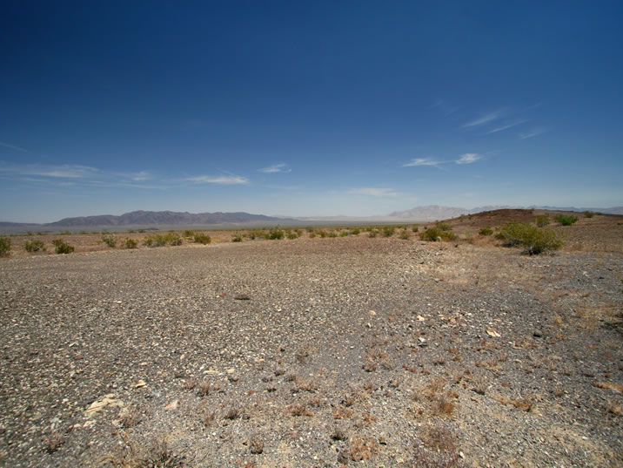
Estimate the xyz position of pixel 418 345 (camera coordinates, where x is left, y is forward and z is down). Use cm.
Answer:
(-236, 607, 247)

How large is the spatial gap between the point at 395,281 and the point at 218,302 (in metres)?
6.73

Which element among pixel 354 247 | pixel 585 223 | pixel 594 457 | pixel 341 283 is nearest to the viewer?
pixel 594 457

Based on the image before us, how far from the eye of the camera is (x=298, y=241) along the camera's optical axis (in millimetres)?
27283

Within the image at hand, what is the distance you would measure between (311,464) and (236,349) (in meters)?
3.38

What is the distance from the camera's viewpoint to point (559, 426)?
355 cm

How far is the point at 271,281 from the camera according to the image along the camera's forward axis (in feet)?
38.5

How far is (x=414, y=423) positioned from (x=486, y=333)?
3.90 meters

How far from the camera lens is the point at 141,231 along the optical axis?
68402mm

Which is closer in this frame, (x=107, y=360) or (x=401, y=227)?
(x=107, y=360)

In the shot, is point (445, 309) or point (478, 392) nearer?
point (478, 392)

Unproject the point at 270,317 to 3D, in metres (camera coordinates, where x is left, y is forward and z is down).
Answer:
(1.14, 7.91, 2.37)

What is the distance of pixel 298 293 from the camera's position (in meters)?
10.1

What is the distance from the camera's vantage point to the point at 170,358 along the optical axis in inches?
226

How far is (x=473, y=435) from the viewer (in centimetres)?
347

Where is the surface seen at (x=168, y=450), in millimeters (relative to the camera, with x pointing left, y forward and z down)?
(1701, 3412, 2591)

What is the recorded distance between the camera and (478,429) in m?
3.58

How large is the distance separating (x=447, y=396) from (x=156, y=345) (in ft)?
19.2

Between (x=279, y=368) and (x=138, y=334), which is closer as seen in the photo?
(x=279, y=368)

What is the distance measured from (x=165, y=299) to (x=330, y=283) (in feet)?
19.1

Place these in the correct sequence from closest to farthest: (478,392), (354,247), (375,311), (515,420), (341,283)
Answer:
1. (515,420)
2. (478,392)
3. (375,311)
4. (341,283)
5. (354,247)

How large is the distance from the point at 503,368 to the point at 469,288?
5227mm

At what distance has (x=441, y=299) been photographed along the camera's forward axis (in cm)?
890
